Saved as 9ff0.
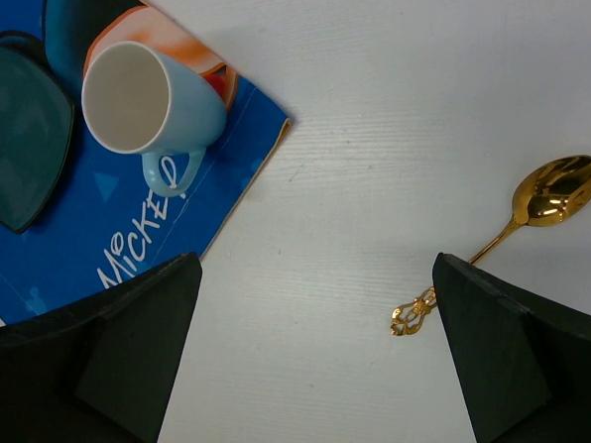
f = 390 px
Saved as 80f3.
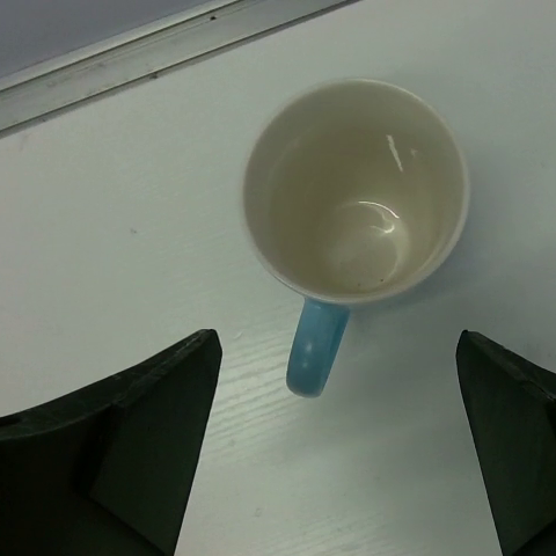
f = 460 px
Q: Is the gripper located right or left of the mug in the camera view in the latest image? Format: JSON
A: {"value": "left"}
